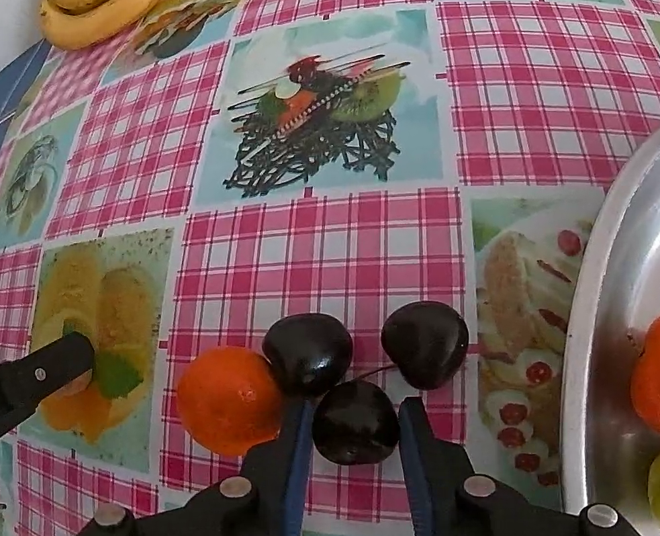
Estimate depth: point (330, 48).
A) 39.2 centimeters B) 156.2 centimeters C) 19.6 centimeters D) 78.2 centimeters
Answer: C
What's the distance to the cherry seen at (356, 422) from the camera position?
A) 16.9 centimeters B) 24.9 centimeters C) 11.4 centimeters
Answer: C
How far into the scene is point (70, 428), counting from the camera?
A) 16.9 centimeters B) 62.3 centimeters C) 8.8 centimeters D) 32.4 centimeters
Answer: A
Estimate depth: the lone orange seen at (229, 399).
A) 20.0 centimeters B) 7.1 centimeters C) 11.9 centimeters
Answer: C
